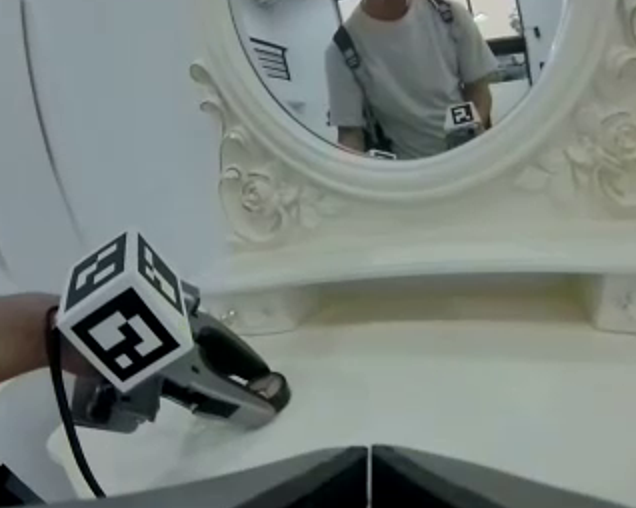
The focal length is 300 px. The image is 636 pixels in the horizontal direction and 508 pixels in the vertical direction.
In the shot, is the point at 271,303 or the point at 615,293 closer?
the point at 615,293

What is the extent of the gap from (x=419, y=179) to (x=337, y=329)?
22.9 cm

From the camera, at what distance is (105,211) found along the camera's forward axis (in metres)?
0.75

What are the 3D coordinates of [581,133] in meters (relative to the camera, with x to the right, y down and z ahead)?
(0.294, -0.153, 0.260)

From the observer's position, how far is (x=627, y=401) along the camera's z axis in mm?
148

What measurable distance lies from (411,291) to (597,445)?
1.038 ft

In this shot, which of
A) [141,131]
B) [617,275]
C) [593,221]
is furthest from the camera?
[141,131]

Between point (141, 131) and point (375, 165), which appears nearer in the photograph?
point (375, 165)

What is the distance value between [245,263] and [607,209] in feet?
1.74

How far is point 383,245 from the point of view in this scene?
1.291ft

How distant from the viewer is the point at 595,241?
23.9 cm

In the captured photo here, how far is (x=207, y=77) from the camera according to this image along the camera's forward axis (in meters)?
0.45

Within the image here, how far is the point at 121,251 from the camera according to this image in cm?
19.0

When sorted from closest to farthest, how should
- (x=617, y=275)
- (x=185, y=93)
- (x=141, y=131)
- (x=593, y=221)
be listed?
(x=617, y=275)
(x=593, y=221)
(x=185, y=93)
(x=141, y=131)

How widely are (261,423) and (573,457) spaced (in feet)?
0.90

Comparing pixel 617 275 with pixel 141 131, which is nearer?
pixel 617 275

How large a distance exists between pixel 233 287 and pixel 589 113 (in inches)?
19.91

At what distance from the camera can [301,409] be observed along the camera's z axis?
11.17 inches

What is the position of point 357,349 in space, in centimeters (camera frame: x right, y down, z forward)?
(4.6, 11.5, 35.0)

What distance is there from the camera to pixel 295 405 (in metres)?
0.29

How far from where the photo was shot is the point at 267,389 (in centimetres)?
29.2

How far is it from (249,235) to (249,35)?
1.062ft

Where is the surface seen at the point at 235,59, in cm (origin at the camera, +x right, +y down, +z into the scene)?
(-13.2, -29.5, 42.8)
